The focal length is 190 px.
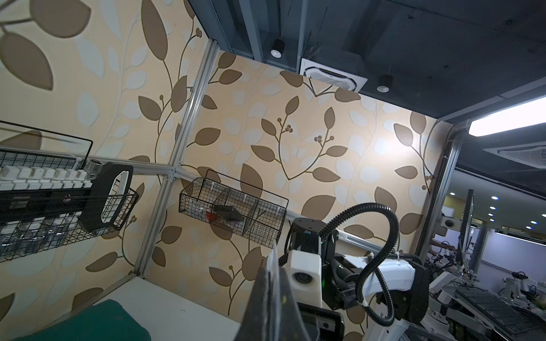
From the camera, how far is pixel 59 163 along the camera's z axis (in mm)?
391

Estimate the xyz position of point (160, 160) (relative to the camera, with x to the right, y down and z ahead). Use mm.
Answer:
(-435, -33, 741)

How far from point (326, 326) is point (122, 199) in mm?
441

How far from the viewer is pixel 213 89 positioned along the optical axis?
823 mm

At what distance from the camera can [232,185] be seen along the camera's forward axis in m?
0.800

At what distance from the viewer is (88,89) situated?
16.79 inches

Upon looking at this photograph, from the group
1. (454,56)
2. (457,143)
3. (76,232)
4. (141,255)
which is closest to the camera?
(76,232)

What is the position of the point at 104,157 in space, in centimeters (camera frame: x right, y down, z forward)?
(-45.1, -3.2, 51.1)

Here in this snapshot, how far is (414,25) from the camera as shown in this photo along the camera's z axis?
2494 millimetres

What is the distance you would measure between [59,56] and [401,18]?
3.418 m

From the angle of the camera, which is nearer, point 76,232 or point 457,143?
point 76,232

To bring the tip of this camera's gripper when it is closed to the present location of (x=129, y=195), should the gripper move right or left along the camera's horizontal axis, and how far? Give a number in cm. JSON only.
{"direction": "left", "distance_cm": 30.4}

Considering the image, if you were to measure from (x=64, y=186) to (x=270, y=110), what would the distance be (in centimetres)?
64.8

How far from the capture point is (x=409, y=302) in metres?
0.419

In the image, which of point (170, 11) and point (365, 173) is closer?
point (170, 11)

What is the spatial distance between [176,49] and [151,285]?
32.17 inches

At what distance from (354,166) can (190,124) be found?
70.3 centimetres

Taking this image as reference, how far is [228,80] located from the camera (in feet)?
2.687

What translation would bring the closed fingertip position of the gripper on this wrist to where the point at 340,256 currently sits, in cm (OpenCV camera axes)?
(13.6, 11.1, 28.3)

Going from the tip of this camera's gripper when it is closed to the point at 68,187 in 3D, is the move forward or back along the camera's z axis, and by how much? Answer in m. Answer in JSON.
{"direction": "forward", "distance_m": 0.203}

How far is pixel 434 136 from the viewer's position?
2.468ft

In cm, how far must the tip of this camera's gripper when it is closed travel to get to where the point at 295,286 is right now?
14.7

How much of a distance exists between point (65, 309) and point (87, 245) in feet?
0.580

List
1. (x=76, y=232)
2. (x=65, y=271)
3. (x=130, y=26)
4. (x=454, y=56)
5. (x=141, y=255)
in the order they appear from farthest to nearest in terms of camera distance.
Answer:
(x=454, y=56), (x=141, y=255), (x=65, y=271), (x=130, y=26), (x=76, y=232)

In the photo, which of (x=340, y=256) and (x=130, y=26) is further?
(x=130, y=26)

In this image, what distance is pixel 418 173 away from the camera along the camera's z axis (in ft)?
2.470

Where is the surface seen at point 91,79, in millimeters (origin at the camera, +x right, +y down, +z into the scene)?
(-406, -192, 428)
